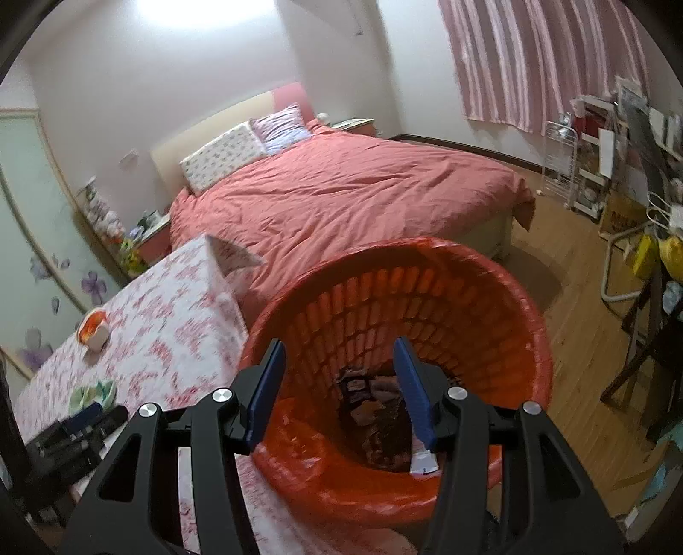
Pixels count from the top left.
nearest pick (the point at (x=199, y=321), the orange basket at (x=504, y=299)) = The orange basket at (x=504, y=299)
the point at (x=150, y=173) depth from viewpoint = 172.8 cm
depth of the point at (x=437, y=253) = 26.8 cm
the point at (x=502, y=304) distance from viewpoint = 21.2 cm
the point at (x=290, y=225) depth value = 94.8 cm
